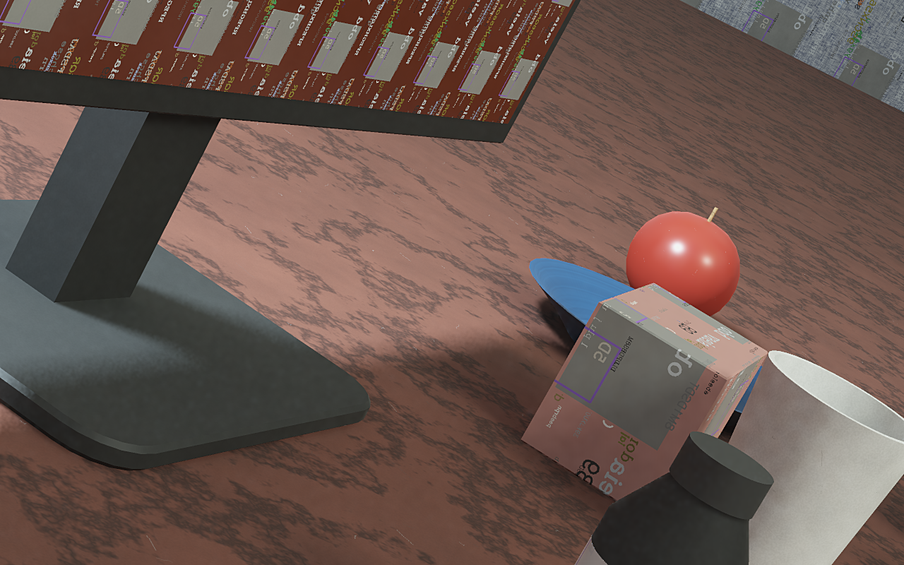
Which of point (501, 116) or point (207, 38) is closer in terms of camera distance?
point (207, 38)

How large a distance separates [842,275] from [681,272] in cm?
69.0

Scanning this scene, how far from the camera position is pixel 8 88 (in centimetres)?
66.4

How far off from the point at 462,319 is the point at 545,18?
0.585 ft

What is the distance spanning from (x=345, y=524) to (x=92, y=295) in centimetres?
14.0

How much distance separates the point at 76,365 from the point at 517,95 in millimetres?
378

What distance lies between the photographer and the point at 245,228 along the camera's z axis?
1064mm

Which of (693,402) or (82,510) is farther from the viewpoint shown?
(693,402)

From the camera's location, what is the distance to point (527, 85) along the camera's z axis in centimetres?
106.0

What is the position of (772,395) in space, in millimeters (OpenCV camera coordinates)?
(134, 47, 872)

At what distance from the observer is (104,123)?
77.6cm

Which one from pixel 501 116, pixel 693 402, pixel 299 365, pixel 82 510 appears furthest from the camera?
pixel 501 116

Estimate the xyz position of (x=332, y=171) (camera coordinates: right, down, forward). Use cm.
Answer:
(-7.3, -6.9, 129.2)

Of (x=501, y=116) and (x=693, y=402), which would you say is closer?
(x=693, y=402)

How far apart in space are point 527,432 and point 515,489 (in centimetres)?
7.2

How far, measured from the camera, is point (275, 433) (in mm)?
791

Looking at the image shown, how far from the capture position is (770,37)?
16.574 ft

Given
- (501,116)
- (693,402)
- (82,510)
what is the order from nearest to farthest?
(82,510) < (693,402) < (501,116)

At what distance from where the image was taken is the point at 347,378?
884 millimetres

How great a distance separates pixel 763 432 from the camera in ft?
2.863

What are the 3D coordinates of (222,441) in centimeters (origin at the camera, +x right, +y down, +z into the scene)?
(-8.2, 5.7, 75.0)

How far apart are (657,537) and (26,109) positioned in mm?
532

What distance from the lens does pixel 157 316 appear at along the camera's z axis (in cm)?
83.2
